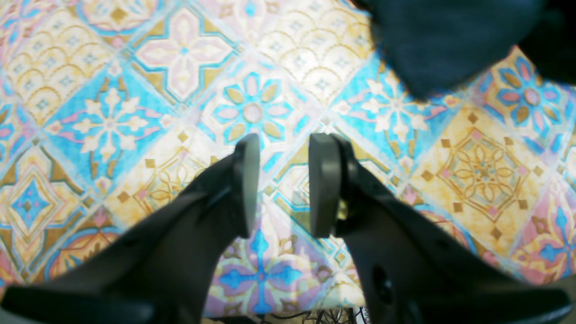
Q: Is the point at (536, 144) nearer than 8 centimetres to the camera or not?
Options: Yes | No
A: No
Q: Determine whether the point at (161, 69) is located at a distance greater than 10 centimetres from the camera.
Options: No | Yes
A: Yes
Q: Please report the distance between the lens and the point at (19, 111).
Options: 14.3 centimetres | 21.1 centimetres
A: 21.1 centimetres
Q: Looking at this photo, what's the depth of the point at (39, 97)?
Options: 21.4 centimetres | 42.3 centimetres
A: 21.4 centimetres
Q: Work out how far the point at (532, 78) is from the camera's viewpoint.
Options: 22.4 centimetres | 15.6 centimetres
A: 22.4 centimetres
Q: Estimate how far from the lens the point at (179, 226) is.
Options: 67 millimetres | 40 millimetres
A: 67 millimetres
